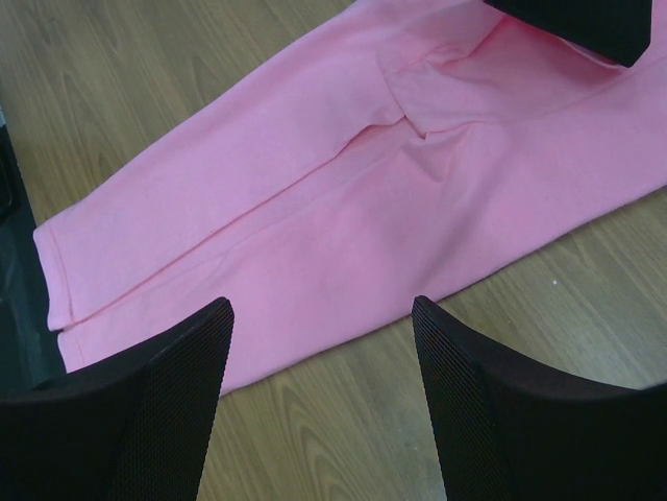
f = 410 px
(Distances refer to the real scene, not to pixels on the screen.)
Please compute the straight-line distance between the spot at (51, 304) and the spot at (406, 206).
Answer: distance from the spot at (51, 304) to the spot at (406, 206) is roughly 13.2 inches
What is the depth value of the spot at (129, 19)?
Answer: The spot at (129, 19) appears at a camera distance of 15.4 inches.
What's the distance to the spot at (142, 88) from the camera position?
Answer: The camera sees the spot at (142, 88) at a depth of 14.8 inches.
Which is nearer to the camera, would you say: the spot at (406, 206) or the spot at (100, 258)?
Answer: Of the spot at (406, 206) and the spot at (100, 258), the shallower in depth is the spot at (406, 206).
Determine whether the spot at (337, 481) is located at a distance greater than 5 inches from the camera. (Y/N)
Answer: Y
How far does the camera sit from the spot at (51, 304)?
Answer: The spot at (51, 304) is at a depth of 14.8 inches.
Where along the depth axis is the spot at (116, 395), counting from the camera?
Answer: The spot at (116, 395) is at a depth of 2.9 inches.
